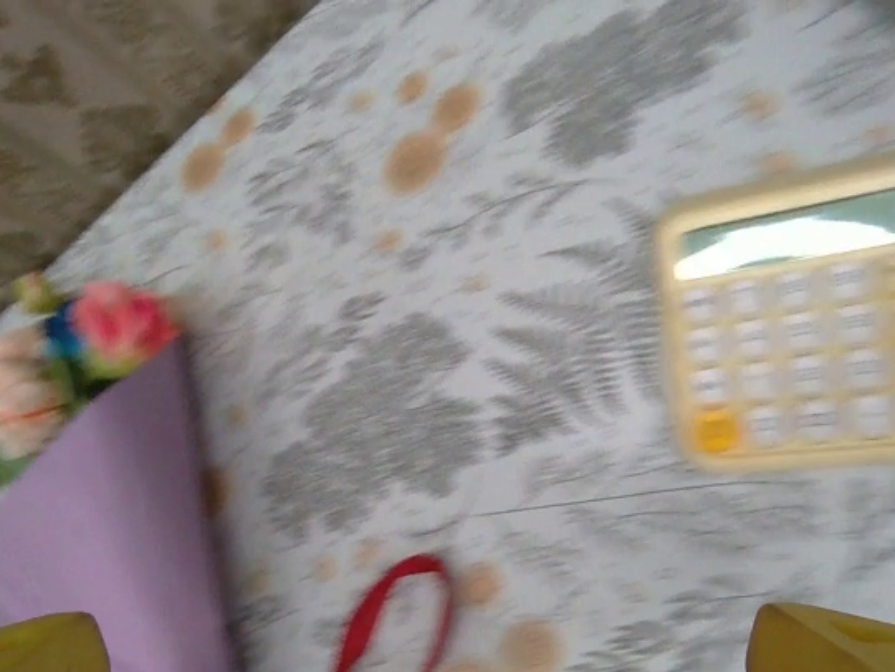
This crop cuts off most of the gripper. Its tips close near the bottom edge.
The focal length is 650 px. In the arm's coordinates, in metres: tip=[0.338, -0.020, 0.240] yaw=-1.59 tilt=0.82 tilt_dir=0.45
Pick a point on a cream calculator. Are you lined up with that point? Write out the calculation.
Cream calculator: at (813, 330)
Going straight down, the gripper lands at: (647, 595)
Error right in the image ~ 0.080 m
Error up in the image ~ 0.105 m
Image right, in the arm's axes = (cos(yaw), sin(yaw)) = (cos(-1.59), sin(-1.59)) = (-0.019, -1.000)
Image up, in the arm's axes = (-sin(yaw), cos(yaw)) = (1.000, -0.019)
Move = error right * image right + error up * image up = 0.080 * (-0.019, -1.000) + 0.105 * (1.000, -0.019) = (0.103, -0.082) m
Target = tip + move = (0.338, -0.020) + (0.103, -0.082) = (0.441, -0.102) m
Distance to move = sqrt(0.103**2 + (-0.082)**2) = 0.132 m
Lined up (within 0.02 m)? 0.132 >= 0.02, so no
